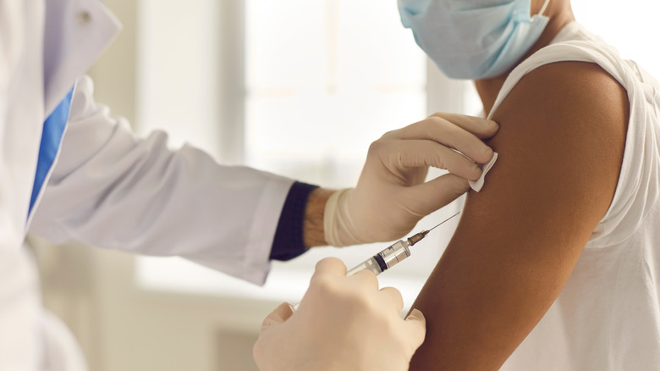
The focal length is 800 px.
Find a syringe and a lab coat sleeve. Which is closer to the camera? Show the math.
Syringe: pixel (389, 256), depth: about 53.5 cm
Lab coat sleeve: pixel (157, 196), depth: about 76.9 cm
Compare the depths: 53.5 < 76.9
Closer to the camera: syringe
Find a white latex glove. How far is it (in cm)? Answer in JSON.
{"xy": [406, 177], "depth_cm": 63.6}
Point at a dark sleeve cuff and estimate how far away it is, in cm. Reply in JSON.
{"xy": [291, 224], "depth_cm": 72.9}
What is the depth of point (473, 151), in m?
0.516
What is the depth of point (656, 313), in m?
0.514
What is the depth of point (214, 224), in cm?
75.0
